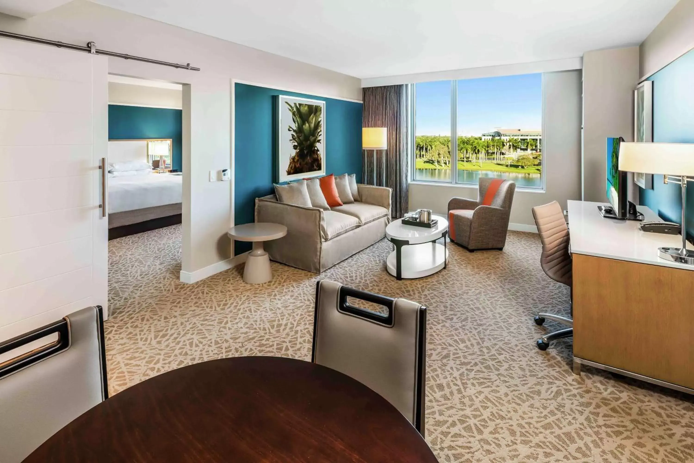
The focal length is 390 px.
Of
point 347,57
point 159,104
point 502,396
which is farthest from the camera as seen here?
point 159,104

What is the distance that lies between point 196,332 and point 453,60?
4.68 m

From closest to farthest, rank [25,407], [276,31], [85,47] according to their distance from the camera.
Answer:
[25,407]
[85,47]
[276,31]

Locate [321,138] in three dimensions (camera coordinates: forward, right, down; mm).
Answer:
(5887, -382, -1404)

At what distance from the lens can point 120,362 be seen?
8.51ft

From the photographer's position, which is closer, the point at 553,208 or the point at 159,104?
the point at 553,208

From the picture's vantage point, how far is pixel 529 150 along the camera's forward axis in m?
6.15

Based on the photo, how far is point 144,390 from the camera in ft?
3.60

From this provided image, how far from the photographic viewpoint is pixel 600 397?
2234 mm

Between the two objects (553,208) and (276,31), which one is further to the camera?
(276,31)

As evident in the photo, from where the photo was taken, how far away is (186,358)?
2.66 m

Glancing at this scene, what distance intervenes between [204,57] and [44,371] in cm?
361

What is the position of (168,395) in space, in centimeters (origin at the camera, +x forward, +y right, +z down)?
(107, -49, 45)

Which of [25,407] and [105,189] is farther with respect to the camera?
[105,189]

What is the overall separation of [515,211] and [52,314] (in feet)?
19.7

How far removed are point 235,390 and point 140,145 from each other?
882 cm

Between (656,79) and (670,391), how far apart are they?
2878 mm

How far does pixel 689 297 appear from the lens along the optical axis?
80.6 inches

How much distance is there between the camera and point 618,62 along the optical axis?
465cm

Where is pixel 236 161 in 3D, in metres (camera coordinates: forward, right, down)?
(4.50, -1.27, -0.81)

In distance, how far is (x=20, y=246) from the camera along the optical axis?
8.63 feet

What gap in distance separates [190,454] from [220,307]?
2.73 meters

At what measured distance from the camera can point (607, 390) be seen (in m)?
2.29
